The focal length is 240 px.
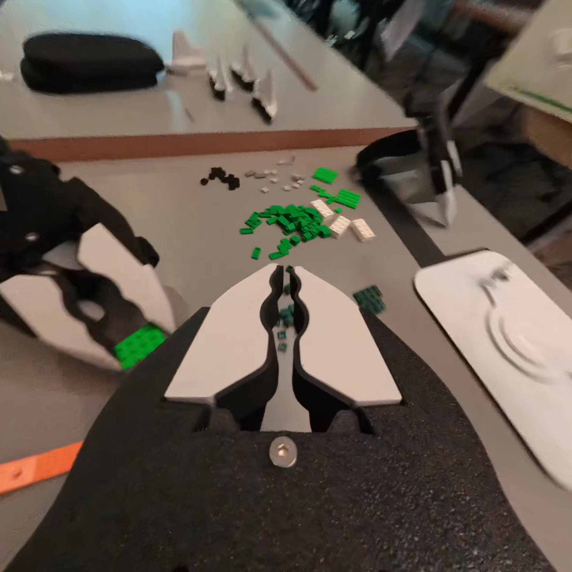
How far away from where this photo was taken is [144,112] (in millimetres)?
368

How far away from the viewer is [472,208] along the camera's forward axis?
39.4 centimetres

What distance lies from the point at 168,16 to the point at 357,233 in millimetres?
823

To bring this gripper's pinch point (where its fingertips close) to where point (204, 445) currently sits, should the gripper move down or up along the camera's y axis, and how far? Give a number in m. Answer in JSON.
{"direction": "down", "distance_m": 0.043}

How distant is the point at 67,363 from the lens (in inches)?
7.89

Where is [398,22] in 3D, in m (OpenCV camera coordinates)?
(1.108, -2.590, 2.359)

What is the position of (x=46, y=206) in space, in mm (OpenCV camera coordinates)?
(-156, -52, 156)

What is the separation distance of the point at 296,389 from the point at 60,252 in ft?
0.683

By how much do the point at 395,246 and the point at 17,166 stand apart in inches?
14.28

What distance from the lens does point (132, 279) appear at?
0.173m

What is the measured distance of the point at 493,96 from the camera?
6.088 feet

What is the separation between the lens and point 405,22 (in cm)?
234.2

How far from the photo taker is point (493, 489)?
0.048 metres

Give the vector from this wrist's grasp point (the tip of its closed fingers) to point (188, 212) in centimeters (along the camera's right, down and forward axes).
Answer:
(-12.6, -8.5, 16.6)

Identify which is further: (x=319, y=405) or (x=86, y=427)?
(x=86, y=427)

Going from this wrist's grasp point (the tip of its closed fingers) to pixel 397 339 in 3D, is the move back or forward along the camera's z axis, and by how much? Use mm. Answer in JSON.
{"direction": "back", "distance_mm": 62}

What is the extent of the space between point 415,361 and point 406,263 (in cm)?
26.9

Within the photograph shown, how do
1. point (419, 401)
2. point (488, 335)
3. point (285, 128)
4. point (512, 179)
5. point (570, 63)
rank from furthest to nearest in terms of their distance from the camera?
1. point (512, 179)
2. point (285, 128)
3. point (488, 335)
4. point (570, 63)
5. point (419, 401)

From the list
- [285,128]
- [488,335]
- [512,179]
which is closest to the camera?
[488,335]

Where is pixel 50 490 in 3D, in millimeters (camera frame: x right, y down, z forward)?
(-157, 136, 160)

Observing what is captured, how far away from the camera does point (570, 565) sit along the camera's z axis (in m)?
0.174

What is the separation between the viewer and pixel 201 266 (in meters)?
0.268

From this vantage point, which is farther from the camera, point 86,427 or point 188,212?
point 188,212

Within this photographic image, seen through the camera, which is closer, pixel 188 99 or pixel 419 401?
pixel 419 401

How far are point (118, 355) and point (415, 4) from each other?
12.083 feet

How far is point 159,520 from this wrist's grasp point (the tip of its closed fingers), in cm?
11.6

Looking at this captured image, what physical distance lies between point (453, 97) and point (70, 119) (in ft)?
7.585
